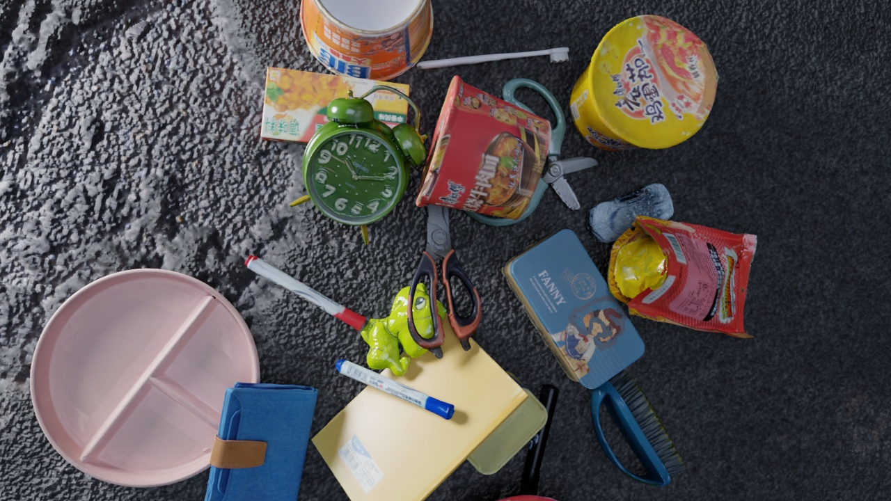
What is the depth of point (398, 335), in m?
0.69
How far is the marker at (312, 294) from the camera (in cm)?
70.5
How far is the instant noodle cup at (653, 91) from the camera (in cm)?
70.7
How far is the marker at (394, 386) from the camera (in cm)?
68.0
